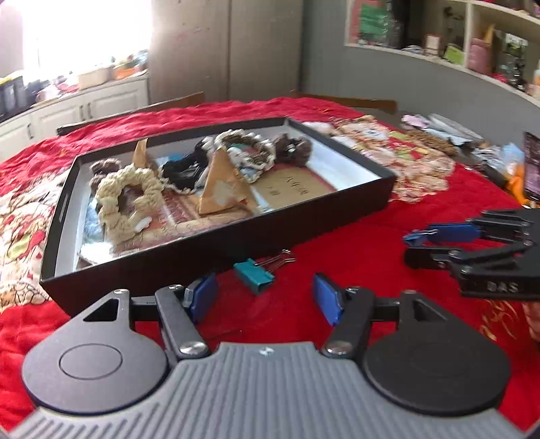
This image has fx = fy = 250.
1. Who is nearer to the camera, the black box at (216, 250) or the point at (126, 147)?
That would be the black box at (216, 250).
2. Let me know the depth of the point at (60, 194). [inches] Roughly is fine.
About 7 inches from the camera.
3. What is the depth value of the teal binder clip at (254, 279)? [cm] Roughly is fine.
It's 16 centimeters away.
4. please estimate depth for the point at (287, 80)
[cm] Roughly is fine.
About 143 centimeters from the camera.
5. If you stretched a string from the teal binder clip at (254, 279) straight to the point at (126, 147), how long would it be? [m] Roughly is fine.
Somewhere around 0.25 meters.
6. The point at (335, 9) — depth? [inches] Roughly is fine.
Somewhere near 41 inches.
